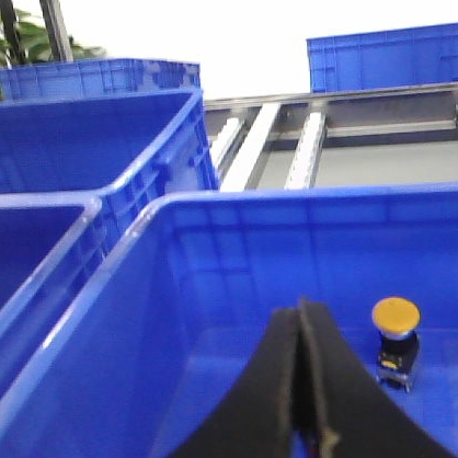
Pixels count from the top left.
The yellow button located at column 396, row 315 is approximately 3.7 centimetres in width.
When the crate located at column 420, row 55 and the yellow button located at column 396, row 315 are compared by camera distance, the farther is the crate.
